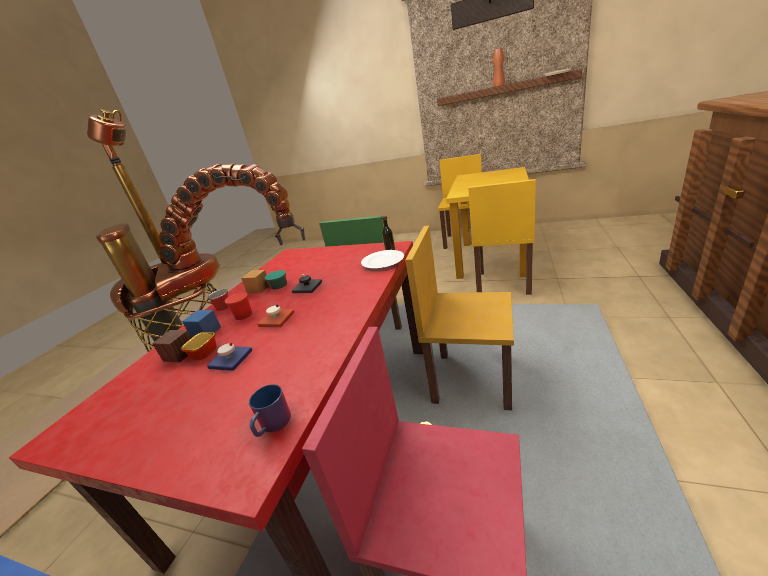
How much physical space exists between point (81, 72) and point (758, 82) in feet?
24.04

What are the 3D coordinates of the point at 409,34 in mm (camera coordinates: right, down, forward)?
(249, -2474, 3348)

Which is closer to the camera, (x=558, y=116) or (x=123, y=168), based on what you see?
(x=123, y=168)

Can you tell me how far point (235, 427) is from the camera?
0.91 metres

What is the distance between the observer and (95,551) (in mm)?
1445

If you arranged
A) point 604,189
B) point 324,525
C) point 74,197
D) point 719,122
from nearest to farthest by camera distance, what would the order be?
point 324,525 < point 719,122 < point 604,189 < point 74,197

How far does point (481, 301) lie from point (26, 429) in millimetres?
2971

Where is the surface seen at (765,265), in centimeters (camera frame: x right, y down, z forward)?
(169.7, -10.0, 152.6)

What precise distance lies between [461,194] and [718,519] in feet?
7.33

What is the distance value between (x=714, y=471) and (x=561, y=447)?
0.52m

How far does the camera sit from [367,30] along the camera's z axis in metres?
3.43

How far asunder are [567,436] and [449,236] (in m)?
2.76

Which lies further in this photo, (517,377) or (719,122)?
(719,122)

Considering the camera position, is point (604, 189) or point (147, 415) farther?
point (604, 189)

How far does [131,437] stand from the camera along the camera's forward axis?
95.0cm

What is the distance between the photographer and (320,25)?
11.557 feet

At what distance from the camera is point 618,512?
3.987 feet

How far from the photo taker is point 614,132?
3.25 metres

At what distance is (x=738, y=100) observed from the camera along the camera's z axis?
1.95m

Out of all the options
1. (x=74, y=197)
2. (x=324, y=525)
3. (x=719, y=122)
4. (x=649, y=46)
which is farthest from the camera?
(x=74, y=197)

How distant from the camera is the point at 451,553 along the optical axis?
82.2 centimetres

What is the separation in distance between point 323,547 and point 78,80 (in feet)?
20.07

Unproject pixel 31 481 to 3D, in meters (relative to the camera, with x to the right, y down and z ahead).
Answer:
(-1.873, 1.028, 1.823)
